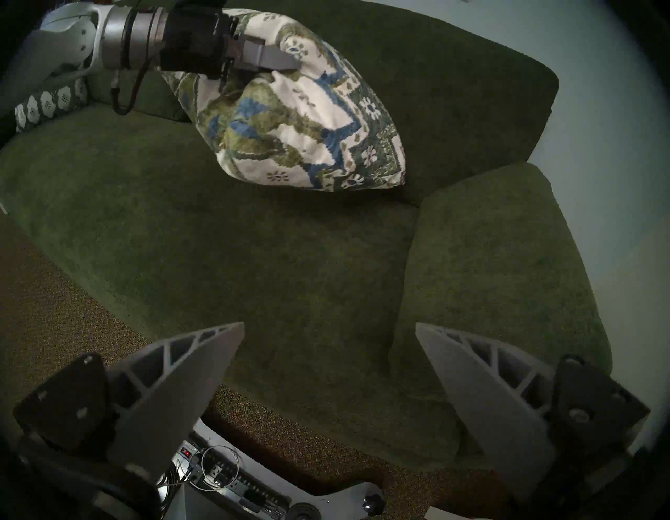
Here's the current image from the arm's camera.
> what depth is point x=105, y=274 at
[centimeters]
44 centimeters
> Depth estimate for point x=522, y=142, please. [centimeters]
54 centimeters
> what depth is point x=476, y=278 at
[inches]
14 inches
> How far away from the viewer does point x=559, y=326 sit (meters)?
0.25 meters
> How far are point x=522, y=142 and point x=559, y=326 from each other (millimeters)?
500 millimeters
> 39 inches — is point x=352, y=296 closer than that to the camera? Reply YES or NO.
YES
